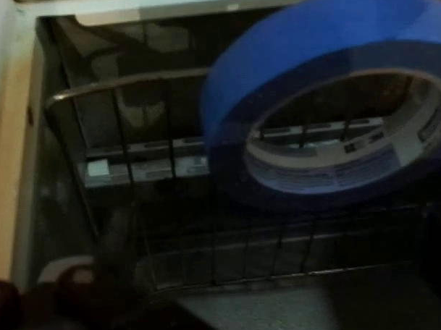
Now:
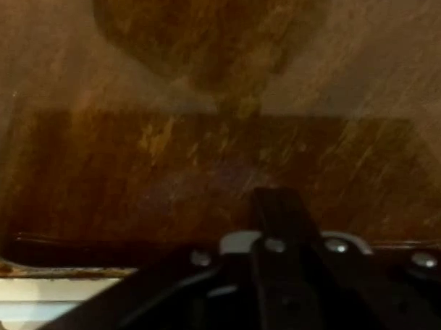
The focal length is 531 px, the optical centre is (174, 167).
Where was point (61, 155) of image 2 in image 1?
out of view
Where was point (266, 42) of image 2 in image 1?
out of view
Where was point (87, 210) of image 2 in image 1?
out of view
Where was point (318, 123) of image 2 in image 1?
out of view
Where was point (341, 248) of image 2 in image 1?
on the gripper
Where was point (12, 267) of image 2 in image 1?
out of view
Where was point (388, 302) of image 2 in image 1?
on the gripper
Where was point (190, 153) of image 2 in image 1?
out of view
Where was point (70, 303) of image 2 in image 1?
out of view
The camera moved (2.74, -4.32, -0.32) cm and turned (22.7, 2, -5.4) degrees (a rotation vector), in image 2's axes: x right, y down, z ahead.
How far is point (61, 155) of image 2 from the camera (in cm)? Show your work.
In image 1: out of view, so can't triangulate
Estimated depth: about 22.4 cm
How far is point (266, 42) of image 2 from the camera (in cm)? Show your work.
In image 1: out of view, so can't triangulate
Estimated depth: about 20.4 cm
